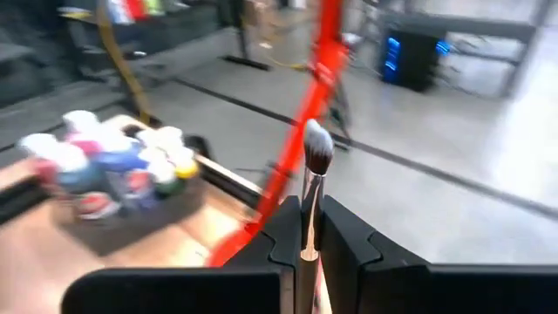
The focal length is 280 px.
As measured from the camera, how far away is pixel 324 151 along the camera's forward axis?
8.3cm

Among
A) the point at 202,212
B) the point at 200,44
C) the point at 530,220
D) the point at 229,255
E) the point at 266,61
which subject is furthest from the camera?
the point at 200,44

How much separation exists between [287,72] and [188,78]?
105.6 centimetres

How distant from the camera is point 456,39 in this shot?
2504 mm

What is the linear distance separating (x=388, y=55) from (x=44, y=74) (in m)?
3.455

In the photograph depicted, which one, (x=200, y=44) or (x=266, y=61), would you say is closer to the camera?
(x=266, y=61)

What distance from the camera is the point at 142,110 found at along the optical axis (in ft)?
8.254

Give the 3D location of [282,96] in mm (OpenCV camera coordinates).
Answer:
(-23, -544, 2554)

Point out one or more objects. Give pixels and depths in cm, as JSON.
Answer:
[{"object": "paintbrush", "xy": [315, 166], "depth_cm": 8.6}]

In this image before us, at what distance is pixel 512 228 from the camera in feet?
4.484

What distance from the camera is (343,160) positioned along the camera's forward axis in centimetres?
183.4

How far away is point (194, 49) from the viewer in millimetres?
3741

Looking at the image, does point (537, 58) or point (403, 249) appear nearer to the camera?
point (403, 249)

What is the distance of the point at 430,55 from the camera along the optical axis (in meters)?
2.255

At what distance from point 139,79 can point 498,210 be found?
326.1cm

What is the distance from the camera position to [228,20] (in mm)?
4070

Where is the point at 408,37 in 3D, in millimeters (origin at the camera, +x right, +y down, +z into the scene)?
(1018, -976, 2311)

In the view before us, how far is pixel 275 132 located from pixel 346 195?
0.794 metres
